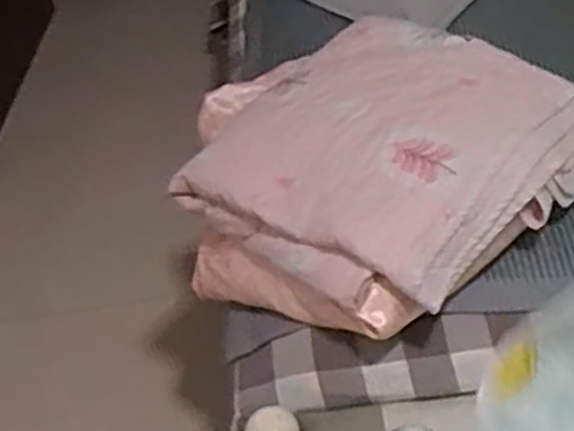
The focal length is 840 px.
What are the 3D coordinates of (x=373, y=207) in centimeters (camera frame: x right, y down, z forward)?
(11.6, -1.2, 112.1)

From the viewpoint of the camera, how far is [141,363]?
185.3cm

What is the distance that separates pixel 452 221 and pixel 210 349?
0.835 meters

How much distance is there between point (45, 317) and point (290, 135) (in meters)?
0.925

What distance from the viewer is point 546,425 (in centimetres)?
70.0

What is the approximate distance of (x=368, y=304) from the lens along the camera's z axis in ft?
3.484

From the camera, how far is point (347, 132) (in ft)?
3.984

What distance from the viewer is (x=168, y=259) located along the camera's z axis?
1.840m

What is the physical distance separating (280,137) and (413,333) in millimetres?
350

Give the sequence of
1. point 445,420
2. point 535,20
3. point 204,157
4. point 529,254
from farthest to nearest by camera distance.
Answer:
point 535,20
point 204,157
point 529,254
point 445,420

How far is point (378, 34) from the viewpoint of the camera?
1.353 meters

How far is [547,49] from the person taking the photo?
174.8 centimetres

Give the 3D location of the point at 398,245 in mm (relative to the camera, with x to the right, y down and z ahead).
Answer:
(144, 39, 1075)

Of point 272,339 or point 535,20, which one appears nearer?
point 272,339

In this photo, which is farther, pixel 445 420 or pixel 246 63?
pixel 246 63

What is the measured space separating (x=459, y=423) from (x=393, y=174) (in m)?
0.336

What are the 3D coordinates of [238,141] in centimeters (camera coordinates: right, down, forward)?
(-7.2, -11.3, 128.8)

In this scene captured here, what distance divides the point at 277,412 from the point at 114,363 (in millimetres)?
887

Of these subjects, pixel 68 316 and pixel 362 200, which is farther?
pixel 68 316

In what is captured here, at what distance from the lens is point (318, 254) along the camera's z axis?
1116 millimetres

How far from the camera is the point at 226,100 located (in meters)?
1.406

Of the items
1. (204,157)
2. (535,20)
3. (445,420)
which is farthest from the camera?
(535,20)

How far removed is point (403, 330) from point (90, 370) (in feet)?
3.224
